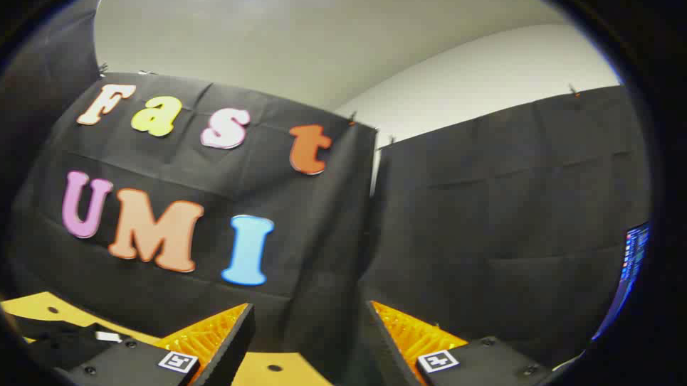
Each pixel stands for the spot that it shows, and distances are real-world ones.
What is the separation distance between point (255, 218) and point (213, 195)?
0.637 feet

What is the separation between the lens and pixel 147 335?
455 mm

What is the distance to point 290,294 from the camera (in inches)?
30.29

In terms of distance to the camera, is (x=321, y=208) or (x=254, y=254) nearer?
(x=254, y=254)

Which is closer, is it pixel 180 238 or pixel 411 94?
pixel 180 238

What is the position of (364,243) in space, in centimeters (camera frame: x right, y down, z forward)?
(10.0, 25.0, 102.1)

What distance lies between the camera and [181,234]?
0.68 metres

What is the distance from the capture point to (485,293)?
0.58 metres

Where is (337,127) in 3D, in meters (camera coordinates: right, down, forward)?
(-0.024, -0.387, 1.177)

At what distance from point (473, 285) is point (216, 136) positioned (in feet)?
3.78

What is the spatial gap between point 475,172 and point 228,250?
0.99 metres

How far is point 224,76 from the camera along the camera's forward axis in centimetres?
200.5

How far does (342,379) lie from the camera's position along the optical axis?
72.6 cm

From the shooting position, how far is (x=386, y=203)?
3.435ft

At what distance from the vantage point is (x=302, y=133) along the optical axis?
1.04 meters

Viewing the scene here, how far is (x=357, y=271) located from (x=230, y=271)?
52.7cm

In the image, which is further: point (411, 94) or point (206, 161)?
point (411, 94)
